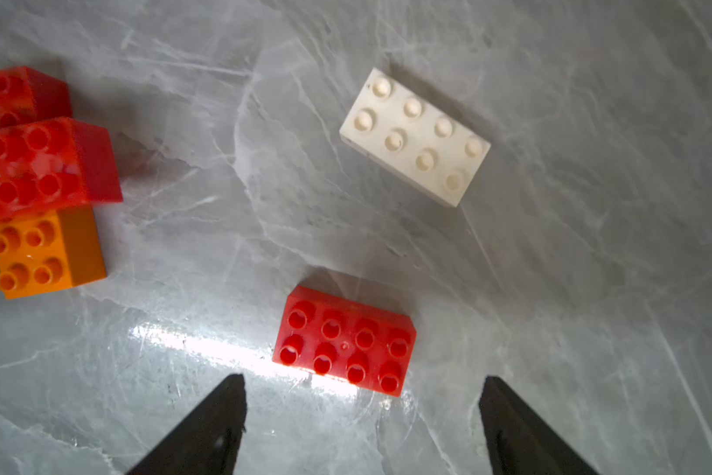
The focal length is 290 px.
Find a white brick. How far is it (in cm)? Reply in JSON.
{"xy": [415, 138], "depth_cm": 13.5}
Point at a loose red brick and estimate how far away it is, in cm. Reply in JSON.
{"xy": [345, 340], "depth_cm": 14.0}
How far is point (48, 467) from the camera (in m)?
0.162
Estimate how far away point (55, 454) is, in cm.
16.2
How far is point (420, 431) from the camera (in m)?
0.164
